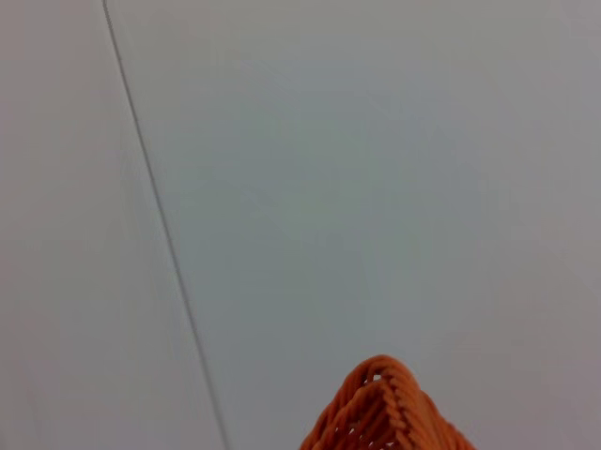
how far away is the spot at pixel column 128, row 60 from the camera in this shot
Report lengths in cm. Its depth is about 50.8 cm.
how far away is the spot at pixel column 139, row 184 from the camera in this shot
Report lengths in cm. Its depth is about 49.6 cm.
how far away is the spot at pixel column 360, row 98 from the camera in this shot
Report lengths in cm. Its depth is about 47.8 cm.
how far away is the spot at pixel column 417, row 172 from the camera in this shot
Report lengths in cm. Its depth is about 46.6 cm.
how far away is the spot at pixel column 161, row 408 from the camera in this shot
Report lengths in cm. Its depth is about 47.3 cm.
how far away is the spot at pixel column 108, row 166 from the camera in this shot
Report lengths in cm. Its depth is about 50.3 cm.
the camera and the spot at pixel column 269, row 223 less than 36 cm apart? True or false? false
